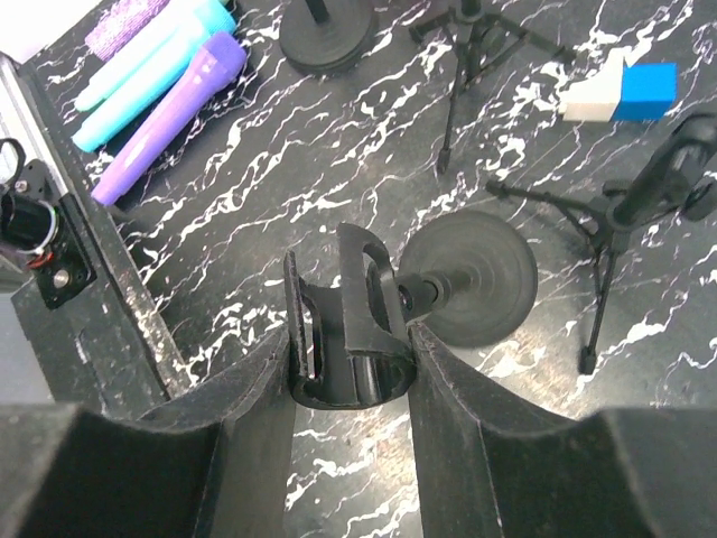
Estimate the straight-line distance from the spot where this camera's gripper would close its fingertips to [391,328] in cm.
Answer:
2.2

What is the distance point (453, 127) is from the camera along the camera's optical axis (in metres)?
0.42

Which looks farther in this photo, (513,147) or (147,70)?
(147,70)

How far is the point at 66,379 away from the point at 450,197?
17.87 inches

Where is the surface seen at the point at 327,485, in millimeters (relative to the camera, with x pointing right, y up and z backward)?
(-28, -186, -384)

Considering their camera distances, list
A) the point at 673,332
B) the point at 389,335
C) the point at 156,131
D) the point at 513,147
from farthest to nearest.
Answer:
the point at 156,131, the point at 513,147, the point at 673,332, the point at 389,335

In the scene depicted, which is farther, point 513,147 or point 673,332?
point 513,147

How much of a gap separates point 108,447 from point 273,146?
464 millimetres

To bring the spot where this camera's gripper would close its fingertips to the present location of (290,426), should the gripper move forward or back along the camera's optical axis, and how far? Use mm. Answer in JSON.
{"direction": "back", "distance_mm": 34}

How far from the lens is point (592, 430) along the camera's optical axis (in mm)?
36

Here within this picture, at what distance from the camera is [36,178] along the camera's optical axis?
548 millimetres

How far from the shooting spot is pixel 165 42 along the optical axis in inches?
19.69

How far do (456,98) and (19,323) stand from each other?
54.8 centimetres

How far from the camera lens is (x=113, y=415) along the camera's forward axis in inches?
17.98

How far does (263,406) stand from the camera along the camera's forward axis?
0.276ft

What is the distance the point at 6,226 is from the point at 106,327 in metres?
0.15

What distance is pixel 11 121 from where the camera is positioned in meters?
0.59

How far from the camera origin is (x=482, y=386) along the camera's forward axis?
0.09 metres

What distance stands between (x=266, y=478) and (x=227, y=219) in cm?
41.4

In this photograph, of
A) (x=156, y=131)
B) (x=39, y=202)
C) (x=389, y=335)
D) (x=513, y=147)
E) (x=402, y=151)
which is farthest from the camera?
(x=39, y=202)

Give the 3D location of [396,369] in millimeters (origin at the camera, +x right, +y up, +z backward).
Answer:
(11, -28, -129)

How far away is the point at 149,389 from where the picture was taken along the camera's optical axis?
1.488 ft

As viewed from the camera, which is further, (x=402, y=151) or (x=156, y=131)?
(x=156, y=131)

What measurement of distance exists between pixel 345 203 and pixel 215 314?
174 mm

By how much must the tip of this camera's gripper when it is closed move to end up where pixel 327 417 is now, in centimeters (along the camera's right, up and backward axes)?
(-2.7, -11.0, -24.7)

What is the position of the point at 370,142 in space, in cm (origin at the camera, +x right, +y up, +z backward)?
(1.1, 13.1, -44.2)

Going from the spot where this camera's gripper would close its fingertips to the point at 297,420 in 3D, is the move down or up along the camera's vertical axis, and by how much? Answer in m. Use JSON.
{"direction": "down", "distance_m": 0.116}
